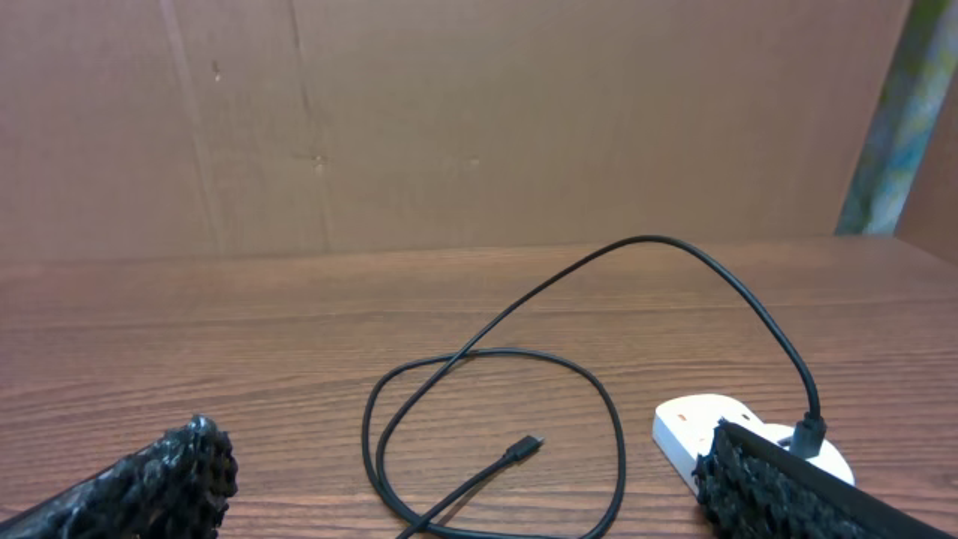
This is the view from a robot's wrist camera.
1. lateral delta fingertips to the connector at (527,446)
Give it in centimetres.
For the connector at (527,446): 3.4 cm to the right.
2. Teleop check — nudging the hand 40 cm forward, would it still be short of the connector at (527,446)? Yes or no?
No.
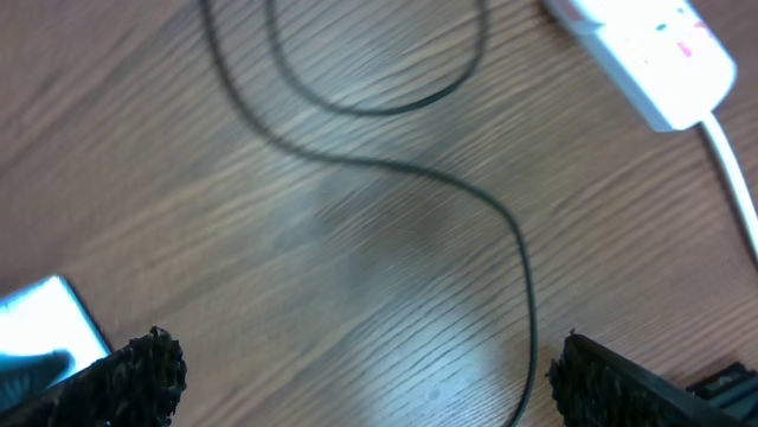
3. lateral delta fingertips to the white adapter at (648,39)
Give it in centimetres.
For the white adapter at (648,39): 19.4 cm to the right.
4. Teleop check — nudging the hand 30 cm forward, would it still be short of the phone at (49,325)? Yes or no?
No.
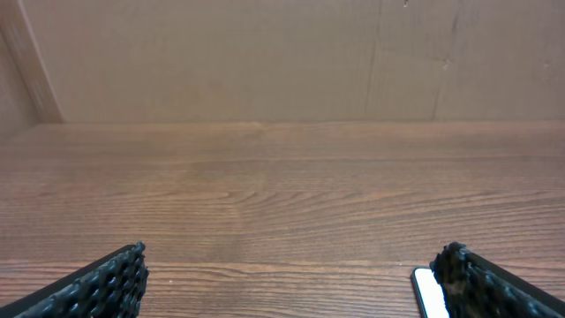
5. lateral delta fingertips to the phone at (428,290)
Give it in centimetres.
For the phone at (428,290): 13.6 cm to the right.
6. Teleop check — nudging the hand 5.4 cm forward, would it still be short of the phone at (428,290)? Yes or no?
Yes.
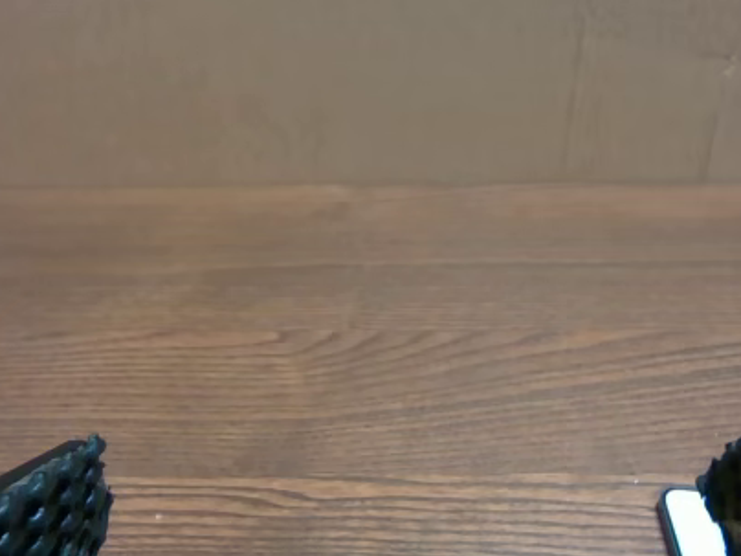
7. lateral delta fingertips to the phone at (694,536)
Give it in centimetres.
For the phone at (694,536): 13.6 cm to the right.
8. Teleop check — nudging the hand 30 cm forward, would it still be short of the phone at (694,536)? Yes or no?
No.
